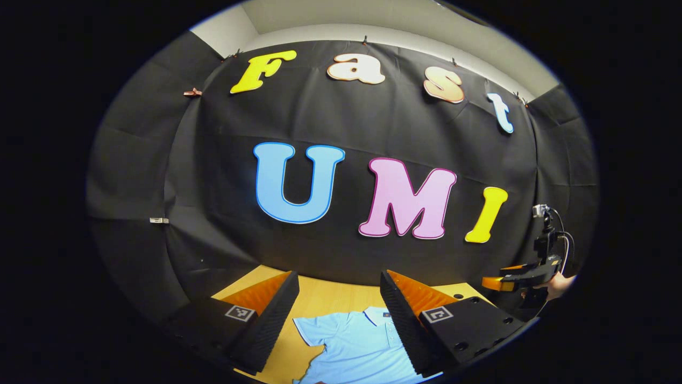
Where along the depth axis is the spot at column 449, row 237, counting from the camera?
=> 23.0 in or so.
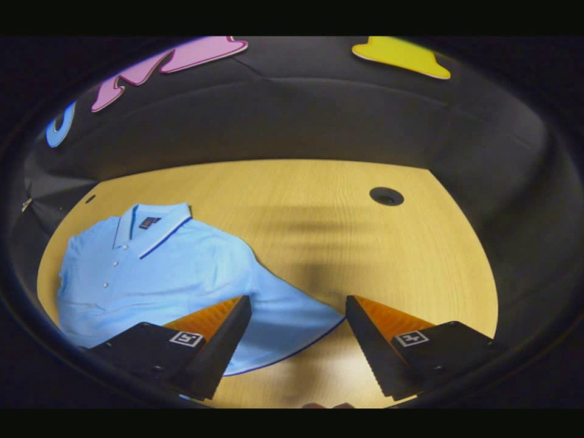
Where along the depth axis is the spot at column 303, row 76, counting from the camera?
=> 9.5 in or so.
